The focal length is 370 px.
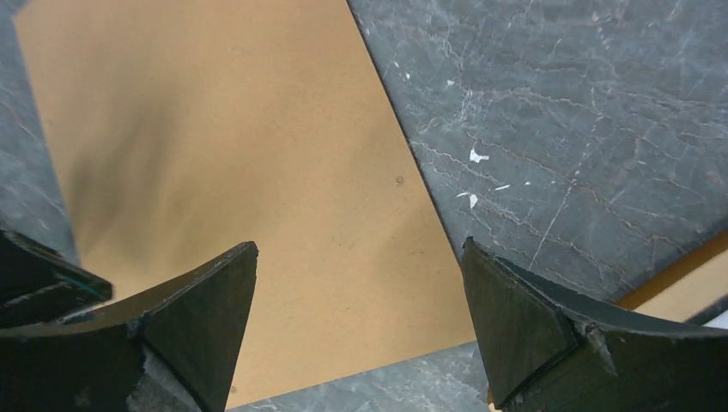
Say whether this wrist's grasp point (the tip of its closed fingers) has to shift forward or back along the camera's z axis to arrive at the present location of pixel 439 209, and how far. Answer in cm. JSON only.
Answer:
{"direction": "forward", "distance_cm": 7.0}

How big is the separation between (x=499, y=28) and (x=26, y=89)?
0.428m

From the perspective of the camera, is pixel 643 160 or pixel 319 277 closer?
pixel 643 160

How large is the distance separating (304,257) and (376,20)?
16.0 cm

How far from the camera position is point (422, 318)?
0.223 m

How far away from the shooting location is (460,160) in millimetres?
215

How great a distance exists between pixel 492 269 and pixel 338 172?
0.146 m

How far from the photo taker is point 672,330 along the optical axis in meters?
0.060

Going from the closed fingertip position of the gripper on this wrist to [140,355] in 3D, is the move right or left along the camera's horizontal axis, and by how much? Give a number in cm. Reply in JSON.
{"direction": "left", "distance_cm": 4.1}

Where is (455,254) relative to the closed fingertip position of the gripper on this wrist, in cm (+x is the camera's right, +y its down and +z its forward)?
(5.6, 1.1, 6.7)

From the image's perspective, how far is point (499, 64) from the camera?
0.208 meters

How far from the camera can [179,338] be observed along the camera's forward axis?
8.6 cm

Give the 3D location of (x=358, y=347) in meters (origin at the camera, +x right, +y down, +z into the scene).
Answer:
(-0.002, 0.090, 0.238)

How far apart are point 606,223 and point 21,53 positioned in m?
0.509

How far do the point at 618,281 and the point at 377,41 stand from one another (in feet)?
0.630

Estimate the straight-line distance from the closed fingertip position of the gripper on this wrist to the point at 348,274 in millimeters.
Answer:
95

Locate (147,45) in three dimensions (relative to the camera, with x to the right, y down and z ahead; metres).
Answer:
(-0.175, -0.132, 0.300)

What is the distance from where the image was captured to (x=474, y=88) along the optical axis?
0.697ft

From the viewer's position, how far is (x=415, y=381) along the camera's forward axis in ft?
0.739

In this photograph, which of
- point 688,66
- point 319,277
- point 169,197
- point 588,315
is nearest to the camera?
point 588,315

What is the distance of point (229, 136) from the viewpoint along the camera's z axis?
0.893 ft

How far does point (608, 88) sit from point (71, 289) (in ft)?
1.118

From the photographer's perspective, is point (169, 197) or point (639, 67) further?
point (169, 197)

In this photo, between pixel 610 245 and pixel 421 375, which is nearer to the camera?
pixel 610 245

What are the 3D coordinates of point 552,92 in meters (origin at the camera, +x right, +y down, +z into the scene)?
(0.102, -0.062, 0.198)

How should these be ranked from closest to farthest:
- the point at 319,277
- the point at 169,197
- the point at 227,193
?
the point at 319,277 < the point at 227,193 < the point at 169,197

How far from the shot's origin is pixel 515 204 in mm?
205
